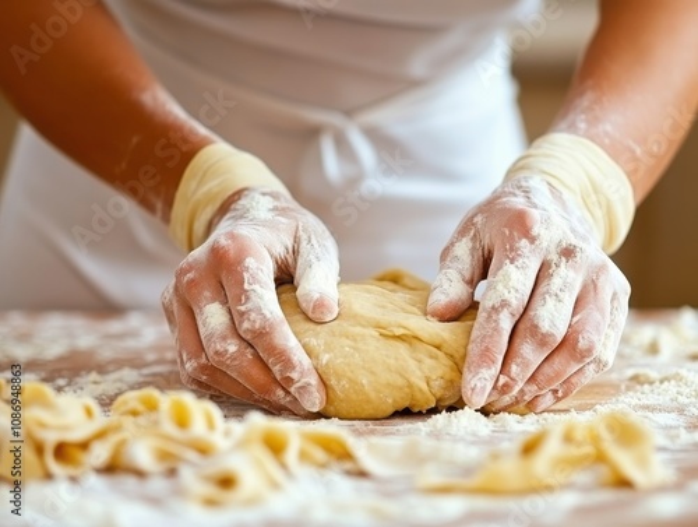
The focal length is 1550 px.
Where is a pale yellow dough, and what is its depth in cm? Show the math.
Position in the image: (383, 348)
Edge pixels: (289, 323), (461, 368)
Size in the image = √((461 - 289)² + (368 - 323)²) = 178 px
Physical size ≈ 11.2 cm
Depth = focal length · physical size / size in the image = 1550 · 11.2 / 178 = 97.5 cm
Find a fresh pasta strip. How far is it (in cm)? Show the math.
Position in the image: (566, 460)
Edge pixels: (418, 485), (652, 443)
Size in the image = √((652 - 418)² + (485 - 443)²) = 238 px
Physical size ≈ 12.8 cm
Depth = focal length · physical size / size in the image = 1550 · 12.8 / 238 = 83.4 cm
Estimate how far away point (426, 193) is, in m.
1.400
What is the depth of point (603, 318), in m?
0.985
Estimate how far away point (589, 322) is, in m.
0.975
